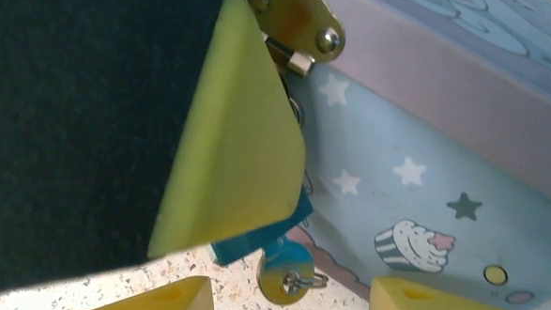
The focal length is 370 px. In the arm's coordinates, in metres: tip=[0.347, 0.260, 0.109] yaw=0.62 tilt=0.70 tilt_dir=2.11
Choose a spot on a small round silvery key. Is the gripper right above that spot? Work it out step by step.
Small round silvery key: at (284, 278)
Spot straight below the gripper: (291, 294)
Offset right in the image ≈ -0.002 m
Offset up in the image ≈ 0.004 m
Image right, in the arm's axes = (cos(yaw), sin(yaw)) = (cos(0.62), sin(0.62)) = (0.814, 0.581)
Image up, in the arm's axes = (-sin(yaw), cos(yaw)) = (-0.581, 0.814)
Move = offset right × image right + offset up × image up = -0.002 × (0.814, 0.581) + 0.004 × (-0.581, 0.814) = (-0.004, 0.002) m
Goal = tip + move = (0.347, 0.260) + (-0.004, 0.002) = (0.343, 0.262) m
Length of the move = √((-0.004)² + 0.002²) = 0.004 m
Lined up (within 0.02 m)? 0.004 < 0.02, so yes
